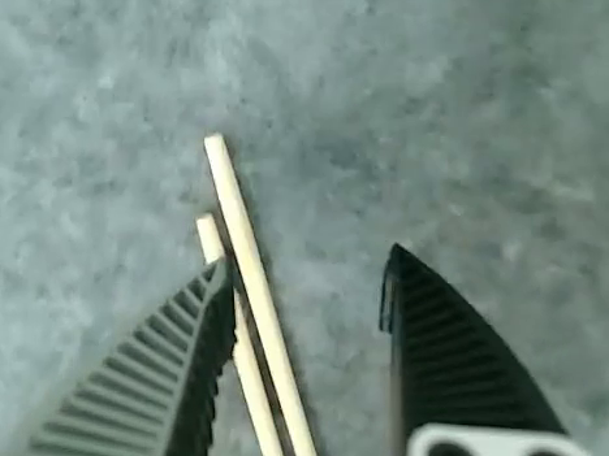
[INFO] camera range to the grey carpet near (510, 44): 14 centimetres.
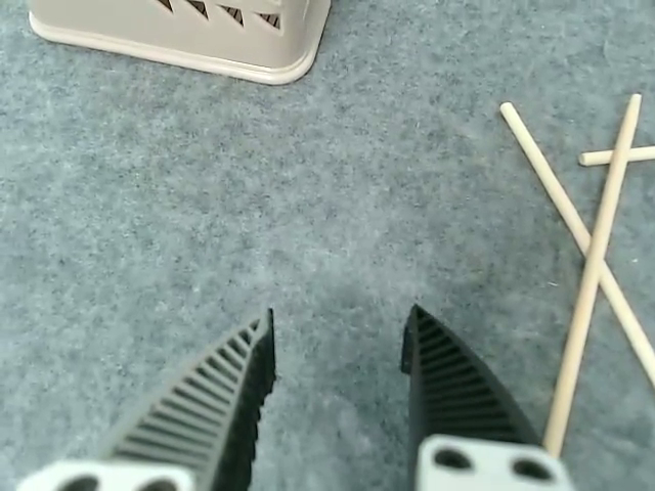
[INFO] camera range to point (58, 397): 17 centimetres.
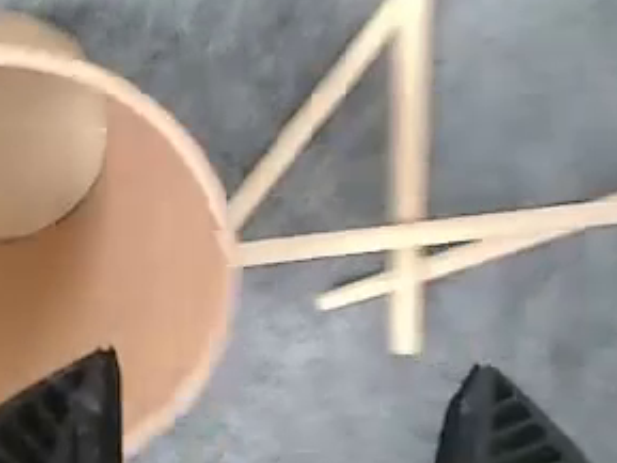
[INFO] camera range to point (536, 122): 24 centimetres.
